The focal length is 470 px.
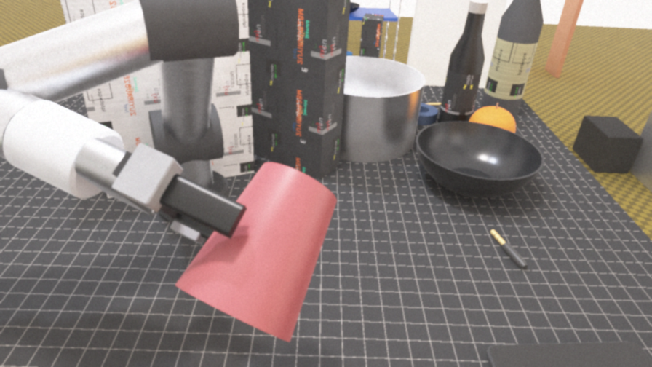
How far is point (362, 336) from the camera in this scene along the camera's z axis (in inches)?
18.72

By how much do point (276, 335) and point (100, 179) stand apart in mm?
163

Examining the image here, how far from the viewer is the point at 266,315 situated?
0.986ft

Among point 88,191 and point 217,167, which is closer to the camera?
point 88,191

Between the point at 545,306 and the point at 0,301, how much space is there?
581mm

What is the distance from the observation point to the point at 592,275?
0.57 meters

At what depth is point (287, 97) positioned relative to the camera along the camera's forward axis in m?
0.69

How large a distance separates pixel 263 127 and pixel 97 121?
240 mm

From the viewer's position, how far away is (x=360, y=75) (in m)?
0.90

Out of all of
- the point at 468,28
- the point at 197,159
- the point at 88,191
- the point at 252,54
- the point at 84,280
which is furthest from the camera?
the point at 468,28

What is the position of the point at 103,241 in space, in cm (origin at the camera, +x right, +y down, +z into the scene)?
(-27.2, 7.1, 58.0)

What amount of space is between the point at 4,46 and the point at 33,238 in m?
0.28

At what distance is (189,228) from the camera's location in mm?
402

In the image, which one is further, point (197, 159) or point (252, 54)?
point (252, 54)

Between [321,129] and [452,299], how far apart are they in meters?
0.30

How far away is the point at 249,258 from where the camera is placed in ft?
1.00

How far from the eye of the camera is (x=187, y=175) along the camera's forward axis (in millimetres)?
594

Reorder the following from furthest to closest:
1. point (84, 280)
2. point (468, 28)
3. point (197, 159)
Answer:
point (468, 28), point (197, 159), point (84, 280)

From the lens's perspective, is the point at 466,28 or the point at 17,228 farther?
the point at 466,28

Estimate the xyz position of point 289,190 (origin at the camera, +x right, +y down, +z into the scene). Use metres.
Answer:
(-0.025, 0.005, 0.328)

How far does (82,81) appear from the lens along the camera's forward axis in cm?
39.6

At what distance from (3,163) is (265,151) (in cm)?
39.6

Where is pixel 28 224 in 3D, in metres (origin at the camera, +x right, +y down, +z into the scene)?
(-0.378, 0.052, 0.600)
